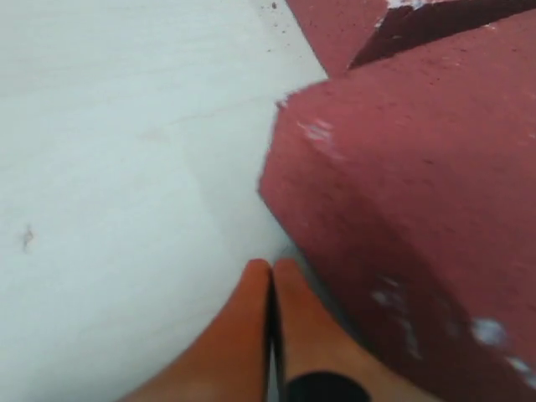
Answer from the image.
What lateral and vertical jog brings the TCP onto the line toward the brick seen at (399, 177) in cm? No need to be exact. Answer in a sentence.
Shift it 3 centimeters to the right and 4 centimeters up.
